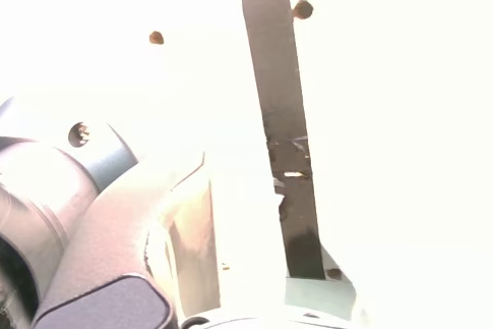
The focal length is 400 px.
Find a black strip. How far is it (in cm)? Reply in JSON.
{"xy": [285, 135], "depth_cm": 18.2}
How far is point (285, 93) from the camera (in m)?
0.17
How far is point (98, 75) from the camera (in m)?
0.20
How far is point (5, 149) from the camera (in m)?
0.20
